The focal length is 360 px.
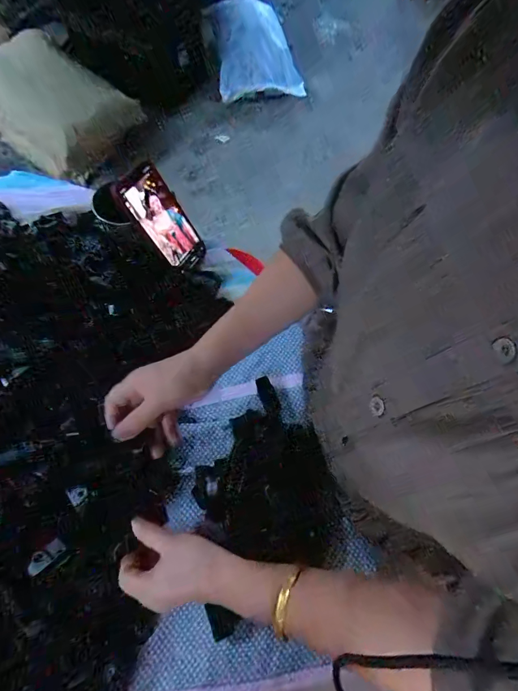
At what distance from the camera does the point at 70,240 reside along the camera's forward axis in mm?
547

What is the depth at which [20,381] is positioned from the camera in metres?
0.401

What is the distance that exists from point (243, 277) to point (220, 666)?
50.0cm

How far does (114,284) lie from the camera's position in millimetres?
506

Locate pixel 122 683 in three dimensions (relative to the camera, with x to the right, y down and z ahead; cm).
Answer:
(-14.0, 34.8, 37.2)

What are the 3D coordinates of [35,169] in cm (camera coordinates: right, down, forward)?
(-119.7, -94.3, 193.3)

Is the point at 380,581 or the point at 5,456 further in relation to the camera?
the point at 5,456

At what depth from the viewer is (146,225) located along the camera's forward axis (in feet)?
1.670

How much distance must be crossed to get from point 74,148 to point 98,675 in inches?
68.72

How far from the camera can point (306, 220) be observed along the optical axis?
0.364 m

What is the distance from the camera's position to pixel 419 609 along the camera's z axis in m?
0.267

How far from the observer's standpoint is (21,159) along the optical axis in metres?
1.913

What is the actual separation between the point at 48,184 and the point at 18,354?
0.405 metres

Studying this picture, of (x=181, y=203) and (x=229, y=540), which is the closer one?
(x=229, y=540)

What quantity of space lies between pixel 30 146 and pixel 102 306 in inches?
72.54

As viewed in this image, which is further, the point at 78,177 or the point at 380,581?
the point at 78,177

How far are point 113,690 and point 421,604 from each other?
0.326m

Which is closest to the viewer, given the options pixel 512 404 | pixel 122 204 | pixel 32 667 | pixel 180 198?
pixel 512 404

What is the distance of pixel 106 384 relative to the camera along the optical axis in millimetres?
436

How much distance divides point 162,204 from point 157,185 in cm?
2.5

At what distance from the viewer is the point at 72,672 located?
0.355 metres

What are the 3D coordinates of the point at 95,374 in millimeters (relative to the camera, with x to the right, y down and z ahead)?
(-198, 34, 436)

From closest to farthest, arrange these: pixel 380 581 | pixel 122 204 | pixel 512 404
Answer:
pixel 512 404
pixel 380 581
pixel 122 204
